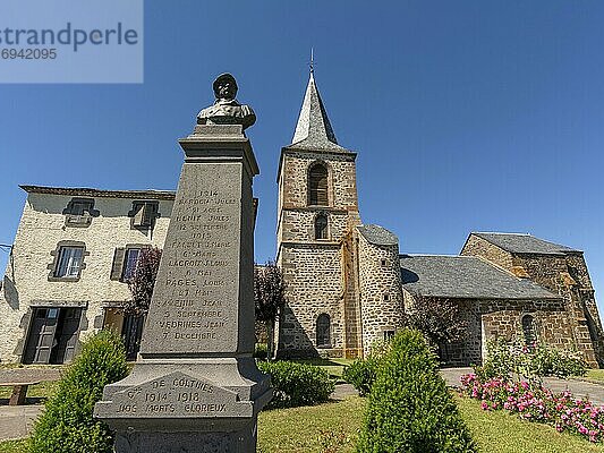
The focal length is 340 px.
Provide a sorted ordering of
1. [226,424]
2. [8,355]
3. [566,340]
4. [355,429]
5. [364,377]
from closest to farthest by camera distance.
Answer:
[226,424] → [355,429] → [364,377] → [8,355] → [566,340]

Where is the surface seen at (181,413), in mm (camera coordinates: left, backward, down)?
(885, -2546, 1385)

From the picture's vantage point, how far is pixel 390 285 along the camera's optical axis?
18448mm

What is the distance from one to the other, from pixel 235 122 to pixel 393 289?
639 inches

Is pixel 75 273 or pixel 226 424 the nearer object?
pixel 226 424

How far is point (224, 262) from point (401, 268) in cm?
2007

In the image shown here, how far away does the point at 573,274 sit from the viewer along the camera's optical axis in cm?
2548

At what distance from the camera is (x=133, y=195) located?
1869 cm

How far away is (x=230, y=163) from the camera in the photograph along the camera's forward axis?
3.77 metres

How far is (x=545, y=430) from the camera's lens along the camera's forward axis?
6514 millimetres

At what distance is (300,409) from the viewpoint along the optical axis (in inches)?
327

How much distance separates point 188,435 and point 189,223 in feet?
6.08

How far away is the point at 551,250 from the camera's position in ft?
82.2

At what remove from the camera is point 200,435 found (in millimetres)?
2581

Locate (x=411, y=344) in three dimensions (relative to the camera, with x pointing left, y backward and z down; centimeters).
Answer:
(-142, -435, 153)

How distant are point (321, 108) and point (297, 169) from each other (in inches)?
302

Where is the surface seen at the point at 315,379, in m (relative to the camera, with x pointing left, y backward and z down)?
(-0.37, -9.08, 4.10)

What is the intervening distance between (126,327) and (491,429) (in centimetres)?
1637

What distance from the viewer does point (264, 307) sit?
18.0 meters

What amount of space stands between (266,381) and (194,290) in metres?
1.24

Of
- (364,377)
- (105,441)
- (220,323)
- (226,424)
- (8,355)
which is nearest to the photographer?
(226,424)

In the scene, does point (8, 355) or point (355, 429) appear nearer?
point (355, 429)

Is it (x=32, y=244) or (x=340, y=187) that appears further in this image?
(x=340, y=187)
